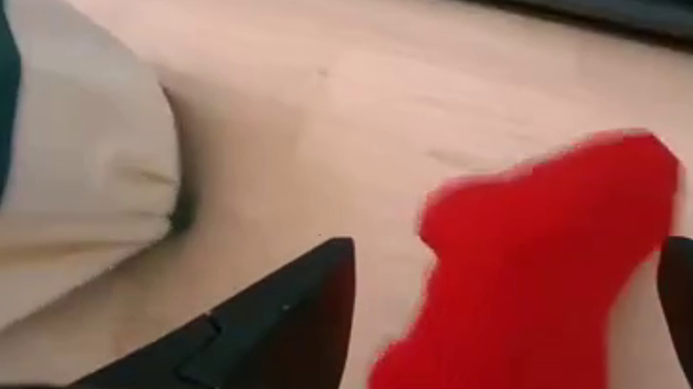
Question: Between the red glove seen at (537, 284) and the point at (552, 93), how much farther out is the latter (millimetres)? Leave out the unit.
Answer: 66

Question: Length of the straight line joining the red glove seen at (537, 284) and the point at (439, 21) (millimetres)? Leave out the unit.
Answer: 134

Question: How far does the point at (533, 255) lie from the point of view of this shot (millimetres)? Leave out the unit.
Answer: 153

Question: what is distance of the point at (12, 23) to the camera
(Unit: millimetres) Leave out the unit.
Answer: 206

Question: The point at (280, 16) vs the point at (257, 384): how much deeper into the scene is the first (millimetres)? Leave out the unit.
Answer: 215

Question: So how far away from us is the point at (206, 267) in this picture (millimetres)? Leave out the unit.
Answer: 270

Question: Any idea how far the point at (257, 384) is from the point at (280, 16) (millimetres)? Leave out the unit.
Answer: 239

